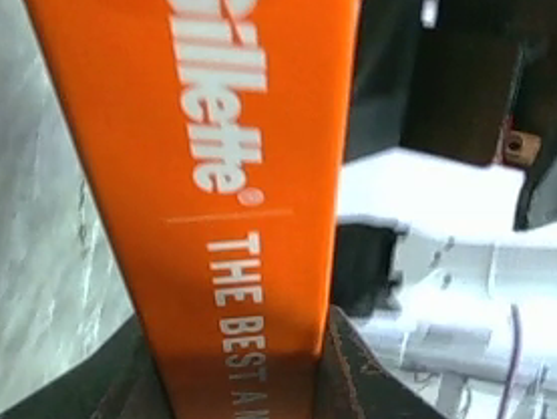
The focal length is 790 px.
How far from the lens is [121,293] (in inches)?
15.80

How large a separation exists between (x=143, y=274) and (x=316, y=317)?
0.026 meters

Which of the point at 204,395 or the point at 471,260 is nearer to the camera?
the point at 204,395

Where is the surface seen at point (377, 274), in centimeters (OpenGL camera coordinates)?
(8.5, -5.7, -68.0)

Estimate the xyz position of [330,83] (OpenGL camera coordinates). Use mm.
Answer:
(5, 11, -72)

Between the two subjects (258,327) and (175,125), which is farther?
(258,327)

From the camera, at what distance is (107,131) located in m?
0.076

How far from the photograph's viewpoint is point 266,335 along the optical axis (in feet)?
0.371

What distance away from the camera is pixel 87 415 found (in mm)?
89

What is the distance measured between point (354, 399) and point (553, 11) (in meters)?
0.222

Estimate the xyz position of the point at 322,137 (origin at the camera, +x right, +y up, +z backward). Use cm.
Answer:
(0.4, 0.7, -7.9)

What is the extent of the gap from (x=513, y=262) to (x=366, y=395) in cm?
59.2

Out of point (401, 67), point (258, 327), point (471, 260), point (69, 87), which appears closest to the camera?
point (69, 87)

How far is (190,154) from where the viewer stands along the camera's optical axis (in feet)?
0.259

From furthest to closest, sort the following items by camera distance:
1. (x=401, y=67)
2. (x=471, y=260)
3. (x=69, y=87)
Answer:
(x=471, y=260) > (x=401, y=67) > (x=69, y=87)

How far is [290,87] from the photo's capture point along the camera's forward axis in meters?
0.072

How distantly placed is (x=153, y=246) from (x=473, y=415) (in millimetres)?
1092

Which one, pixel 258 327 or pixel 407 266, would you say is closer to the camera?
pixel 258 327

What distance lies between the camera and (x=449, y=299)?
0.670 meters

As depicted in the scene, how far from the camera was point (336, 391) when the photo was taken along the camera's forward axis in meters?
0.100

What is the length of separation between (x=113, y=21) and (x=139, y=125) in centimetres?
1.3

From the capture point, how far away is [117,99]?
7.2 centimetres
